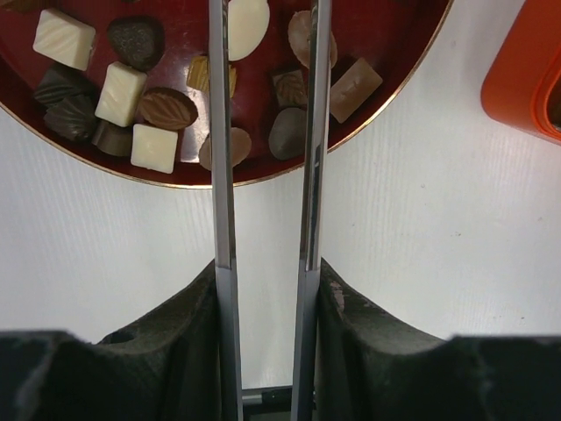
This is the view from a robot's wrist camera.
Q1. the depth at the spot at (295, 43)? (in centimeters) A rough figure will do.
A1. 22 centimeters.

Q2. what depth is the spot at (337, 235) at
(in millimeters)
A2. 292 millimeters.

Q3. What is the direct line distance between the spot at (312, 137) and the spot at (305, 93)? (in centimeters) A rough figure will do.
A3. 14 centimeters.

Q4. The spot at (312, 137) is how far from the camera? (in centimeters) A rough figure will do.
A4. 10 centimeters.

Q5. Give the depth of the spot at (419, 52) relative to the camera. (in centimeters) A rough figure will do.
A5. 22 centimeters.

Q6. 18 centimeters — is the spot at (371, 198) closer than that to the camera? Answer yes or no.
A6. No.

